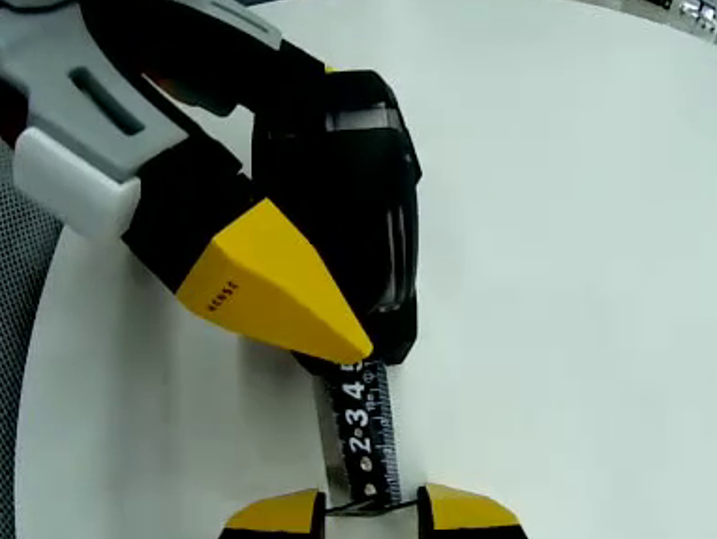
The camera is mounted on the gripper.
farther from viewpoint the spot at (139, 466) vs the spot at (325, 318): The spot at (139, 466)
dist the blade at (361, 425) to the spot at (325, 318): 5.2 centimetres
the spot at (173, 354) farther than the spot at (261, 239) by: 6.9 centimetres
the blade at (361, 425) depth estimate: 12.4 centimetres
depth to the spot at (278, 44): 13.4 centimetres
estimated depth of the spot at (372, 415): 12.5 centimetres
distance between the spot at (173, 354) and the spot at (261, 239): 10.0 centimetres
